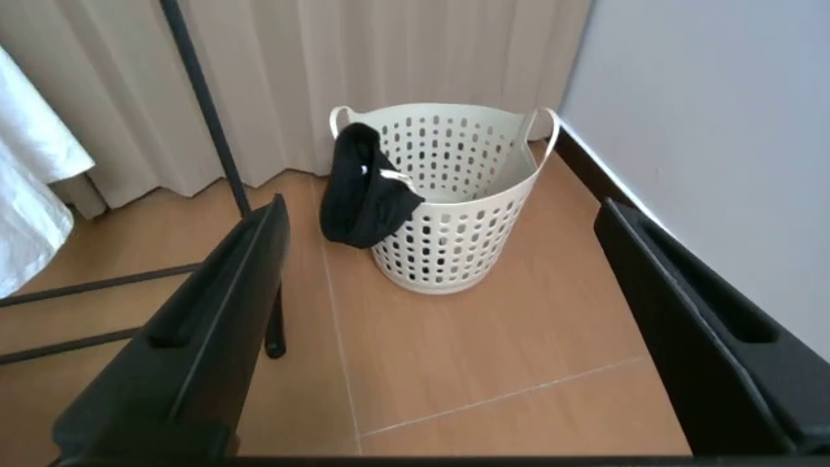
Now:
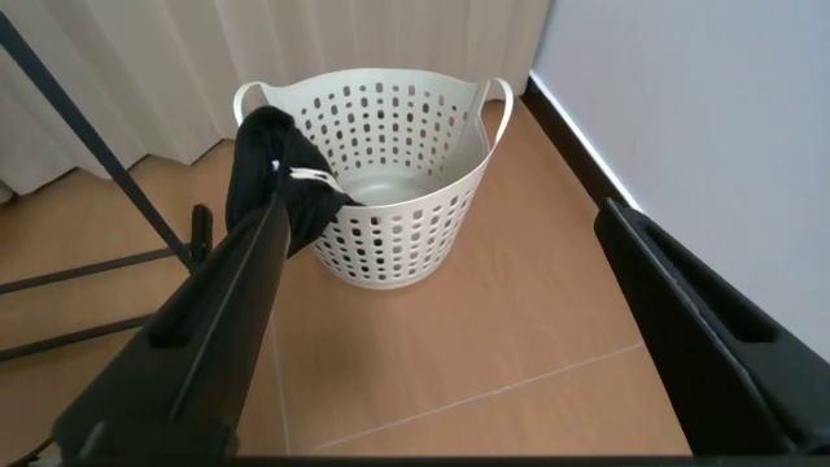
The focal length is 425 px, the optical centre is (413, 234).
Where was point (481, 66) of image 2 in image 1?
[515, 111]
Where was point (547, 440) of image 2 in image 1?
[596, 430]
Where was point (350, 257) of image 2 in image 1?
[415, 257]
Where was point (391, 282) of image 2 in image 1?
[445, 285]
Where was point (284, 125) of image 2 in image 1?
[371, 138]
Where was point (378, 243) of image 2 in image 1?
[442, 242]
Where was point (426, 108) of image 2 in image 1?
[475, 138]
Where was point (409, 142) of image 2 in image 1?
[457, 168]
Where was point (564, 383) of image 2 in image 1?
[608, 380]
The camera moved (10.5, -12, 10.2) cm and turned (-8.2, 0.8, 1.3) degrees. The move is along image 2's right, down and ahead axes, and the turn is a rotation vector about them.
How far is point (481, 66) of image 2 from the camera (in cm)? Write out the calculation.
Same point in image 1: (515, 111)
Lens distortion: small
Without the rotation = (515, 111) rotated by (8.2, -0.8, -1.3) degrees = (510, 40)
Parallax in x = 510 - 481 = 29 px
Pixels from centre = 510 - 413 = 97 px
Depth = (focal length × move right - pixels from centre × move ahead) / parallax = (425 × 10.5 - 97 × 10.2) / 29 = (4462.5 - 989.4) / 29 = 3473.1 / 29 = 119.8 cm
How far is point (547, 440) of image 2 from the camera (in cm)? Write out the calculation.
Same point in image 1: (596, 430)
Lens distortion: small
Without the rotation = (596, 430) rotated by (8.2, -0.8, -1.3) degrees = (583, 356)
Parallax in y = 356 - 440 = -84 px
Pixels from centre = 356 - 234 = 122 px
Depth = (focal length × move down - pixels from centre × move ahead) / parallax = (425 × (-12) - 122 × 10.2) / (-84) = (-5100 - 1244.4) / (-84) = -6344.4 / (-84) = 75.5 cm
